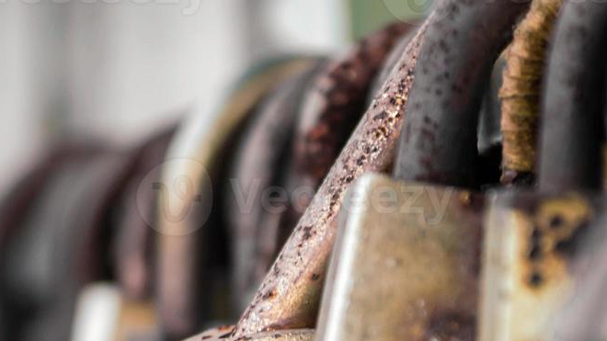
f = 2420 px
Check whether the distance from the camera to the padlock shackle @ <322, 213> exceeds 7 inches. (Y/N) Y.
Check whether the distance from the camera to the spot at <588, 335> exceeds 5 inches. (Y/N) Y.
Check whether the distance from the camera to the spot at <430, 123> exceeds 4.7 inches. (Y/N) Y.
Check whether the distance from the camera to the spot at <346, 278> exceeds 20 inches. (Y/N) N.
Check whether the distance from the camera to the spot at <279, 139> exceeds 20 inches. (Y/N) N.
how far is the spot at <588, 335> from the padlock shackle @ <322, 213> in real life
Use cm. 8.8 centimeters.
